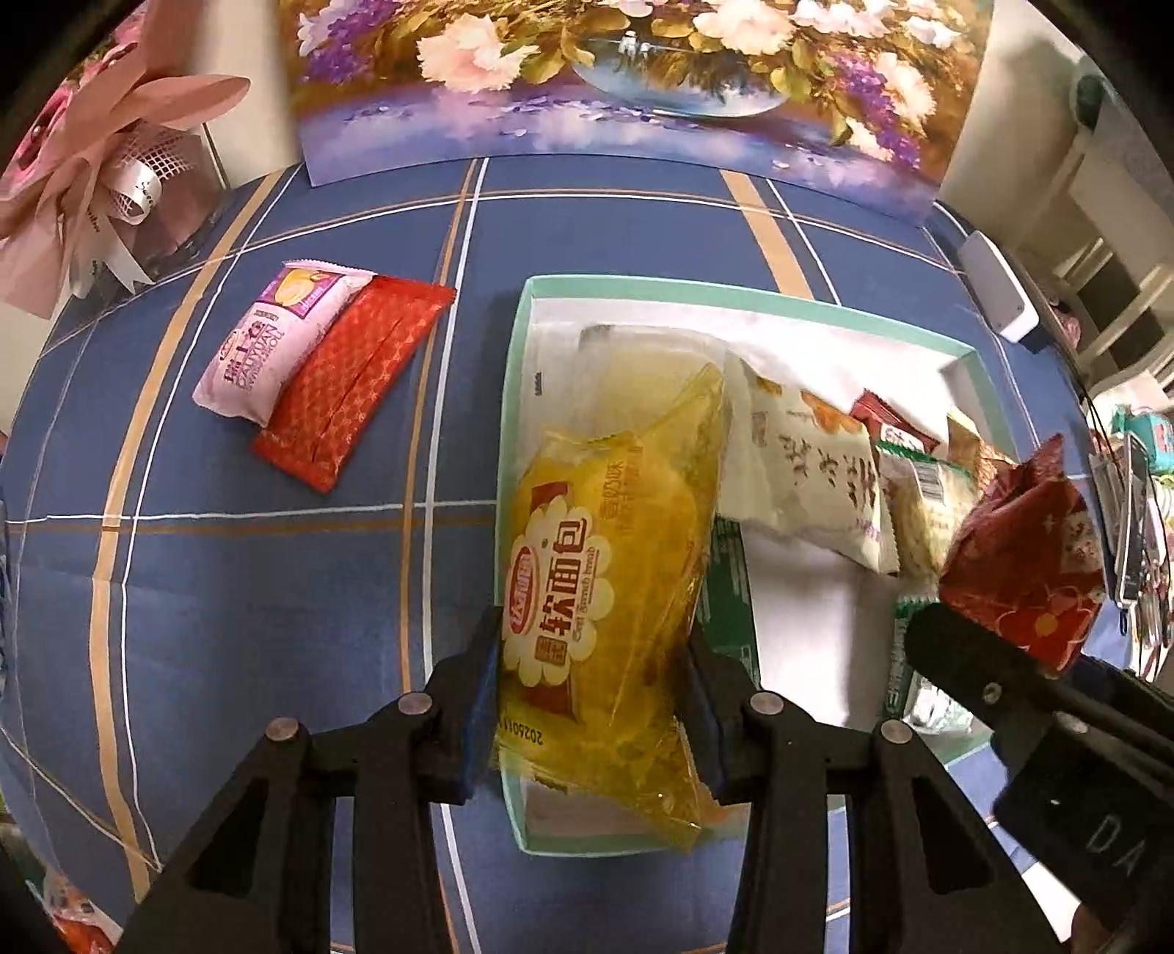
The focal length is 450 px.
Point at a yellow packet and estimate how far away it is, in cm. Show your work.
Pixel: (609, 521)
Opposite edges: (504, 596), (694, 604)
Size in pixels = √((694 − 504)² + (604 − 596)²) = 190 px
Physical size ≈ 4.3 cm
Distance from the camera = focal length × physical size ÷ size in pixels = 450 × 4.3 ÷ 190 = 10.2 cm
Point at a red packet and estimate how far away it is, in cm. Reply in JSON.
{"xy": [340, 385], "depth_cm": 18.7}
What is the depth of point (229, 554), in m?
0.165
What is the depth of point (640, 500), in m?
0.097
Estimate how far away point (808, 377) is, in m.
0.211
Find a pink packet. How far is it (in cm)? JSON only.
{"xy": [263, 352], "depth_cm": 16.8}
